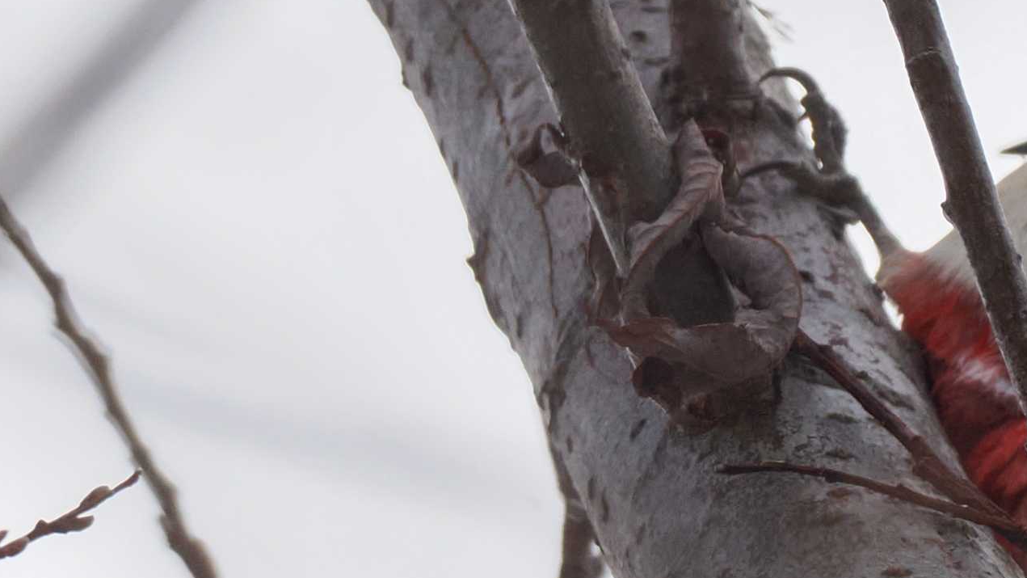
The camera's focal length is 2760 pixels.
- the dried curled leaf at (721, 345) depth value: 61.5 cm
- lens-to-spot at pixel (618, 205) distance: 61.4 cm
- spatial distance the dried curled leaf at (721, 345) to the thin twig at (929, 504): 5.8 cm
